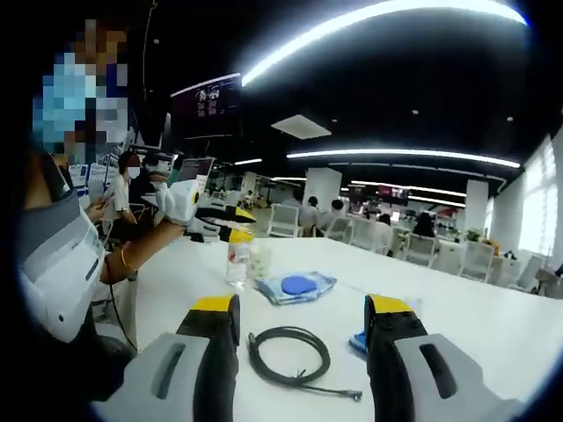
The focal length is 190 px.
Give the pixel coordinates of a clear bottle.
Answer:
(238, 260)

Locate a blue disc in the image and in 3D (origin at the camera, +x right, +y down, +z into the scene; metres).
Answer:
(296, 286), at (0.003, 0.196, 0.483)

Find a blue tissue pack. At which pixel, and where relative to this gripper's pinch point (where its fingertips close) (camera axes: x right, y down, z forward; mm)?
(359,341), offset (103, 175, 140)

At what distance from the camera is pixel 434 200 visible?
160.85 inches

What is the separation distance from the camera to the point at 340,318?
37.5cm

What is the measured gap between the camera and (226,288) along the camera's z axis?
1.389 feet

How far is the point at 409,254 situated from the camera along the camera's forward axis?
2470 mm

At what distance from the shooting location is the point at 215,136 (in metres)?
0.90

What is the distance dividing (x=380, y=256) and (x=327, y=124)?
302.7 cm

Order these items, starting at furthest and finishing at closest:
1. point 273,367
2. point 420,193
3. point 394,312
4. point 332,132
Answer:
1. point 420,193
2. point 332,132
3. point 273,367
4. point 394,312

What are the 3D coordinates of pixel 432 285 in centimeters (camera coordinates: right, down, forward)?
(59.7, 31.2, 61.6)

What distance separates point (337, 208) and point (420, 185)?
2.80 meters

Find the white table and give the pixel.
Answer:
[457,321]

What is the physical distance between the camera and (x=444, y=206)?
390.4 centimetres

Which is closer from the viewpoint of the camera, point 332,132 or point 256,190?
point 332,132

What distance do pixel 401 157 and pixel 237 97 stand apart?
450.9 centimetres

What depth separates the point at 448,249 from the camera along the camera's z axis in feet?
6.78

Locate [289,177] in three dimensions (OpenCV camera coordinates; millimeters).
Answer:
(-167, -1031, 5169)

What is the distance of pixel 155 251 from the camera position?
299 millimetres

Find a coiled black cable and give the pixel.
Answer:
(288, 354)

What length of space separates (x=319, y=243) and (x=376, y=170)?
4.38 m

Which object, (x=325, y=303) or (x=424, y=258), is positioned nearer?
(x=325, y=303)
